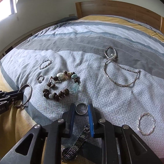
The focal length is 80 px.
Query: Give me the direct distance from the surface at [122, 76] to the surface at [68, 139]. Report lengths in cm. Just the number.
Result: 15
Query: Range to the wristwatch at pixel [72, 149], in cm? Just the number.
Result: 7
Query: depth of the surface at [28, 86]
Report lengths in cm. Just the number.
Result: 15
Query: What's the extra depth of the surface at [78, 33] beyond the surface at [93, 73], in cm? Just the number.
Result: 23
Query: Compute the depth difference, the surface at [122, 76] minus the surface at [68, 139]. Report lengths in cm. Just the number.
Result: 6
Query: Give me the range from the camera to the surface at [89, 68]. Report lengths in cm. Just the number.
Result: 16
